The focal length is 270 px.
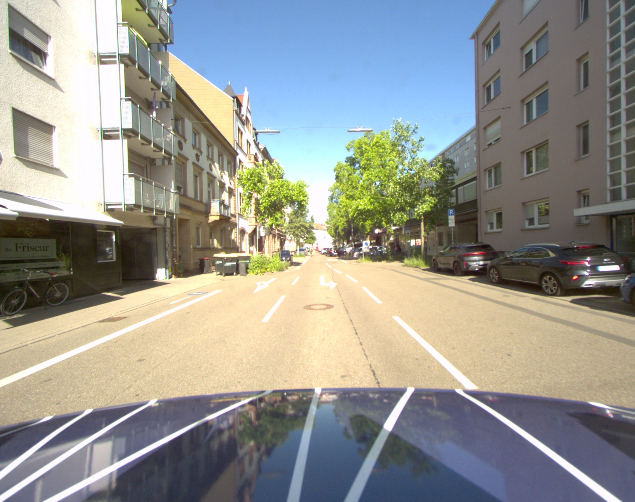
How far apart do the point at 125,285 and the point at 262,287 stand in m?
6.85

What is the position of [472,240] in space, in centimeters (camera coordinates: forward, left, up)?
(2774, -1574, 109)

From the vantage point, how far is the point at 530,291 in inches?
365

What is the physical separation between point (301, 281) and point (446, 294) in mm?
6666

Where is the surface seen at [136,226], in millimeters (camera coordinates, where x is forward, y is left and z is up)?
(12452, 8190, 1095)

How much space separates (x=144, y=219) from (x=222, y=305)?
740 cm

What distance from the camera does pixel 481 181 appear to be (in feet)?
60.5

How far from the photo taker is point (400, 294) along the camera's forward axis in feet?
30.5

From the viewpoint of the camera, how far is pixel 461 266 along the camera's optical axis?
1286 centimetres

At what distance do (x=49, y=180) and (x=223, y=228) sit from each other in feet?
50.2

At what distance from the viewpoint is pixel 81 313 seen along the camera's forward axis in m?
7.86

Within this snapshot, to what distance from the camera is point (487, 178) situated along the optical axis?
18.0 m

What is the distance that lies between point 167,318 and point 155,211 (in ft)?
20.3

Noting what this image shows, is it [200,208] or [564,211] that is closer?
[564,211]

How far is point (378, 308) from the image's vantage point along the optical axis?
7.33 metres

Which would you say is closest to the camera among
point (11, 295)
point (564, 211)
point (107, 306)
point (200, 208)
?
point (11, 295)

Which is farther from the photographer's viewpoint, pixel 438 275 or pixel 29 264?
pixel 438 275

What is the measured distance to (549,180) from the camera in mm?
12954

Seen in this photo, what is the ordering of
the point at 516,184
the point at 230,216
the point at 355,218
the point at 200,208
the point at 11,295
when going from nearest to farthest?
the point at 11,295
the point at 516,184
the point at 200,208
the point at 230,216
the point at 355,218

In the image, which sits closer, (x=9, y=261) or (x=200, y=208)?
(x=9, y=261)

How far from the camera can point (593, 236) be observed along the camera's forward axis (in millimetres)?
10944

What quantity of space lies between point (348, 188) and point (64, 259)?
36.2 metres

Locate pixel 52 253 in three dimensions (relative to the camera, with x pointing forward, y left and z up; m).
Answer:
(8.46, 8.14, -0.08)
